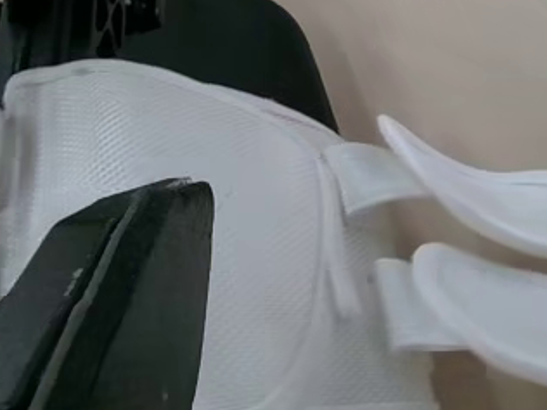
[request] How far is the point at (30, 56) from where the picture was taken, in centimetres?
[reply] The depth is 19 cm.
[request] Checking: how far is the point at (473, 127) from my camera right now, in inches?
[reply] Looks like 10 in.
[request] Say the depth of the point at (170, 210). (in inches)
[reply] Its depth is about 3 in.
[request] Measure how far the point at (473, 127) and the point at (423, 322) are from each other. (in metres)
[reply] ~0.13 m
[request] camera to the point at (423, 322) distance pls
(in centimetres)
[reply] Roughly 16 cm.
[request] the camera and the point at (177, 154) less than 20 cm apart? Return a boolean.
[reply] true
